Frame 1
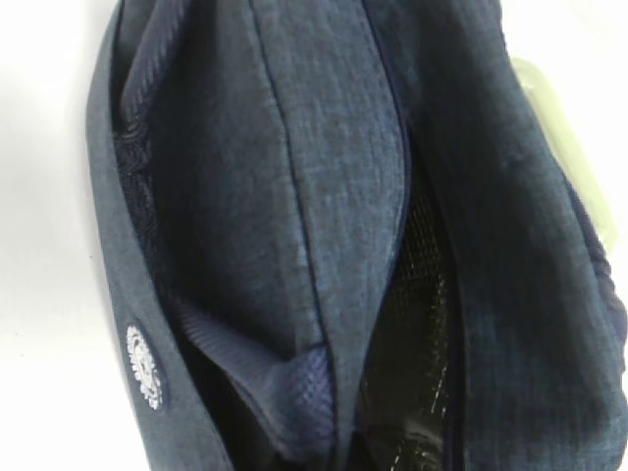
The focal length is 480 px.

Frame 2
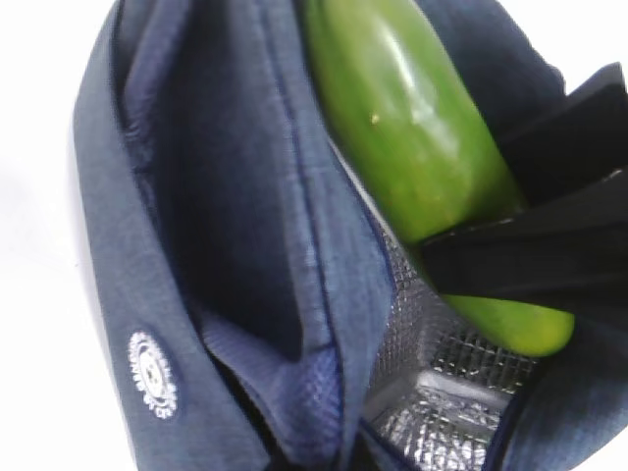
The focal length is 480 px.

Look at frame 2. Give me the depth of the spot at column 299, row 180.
Around 0.105 meters.
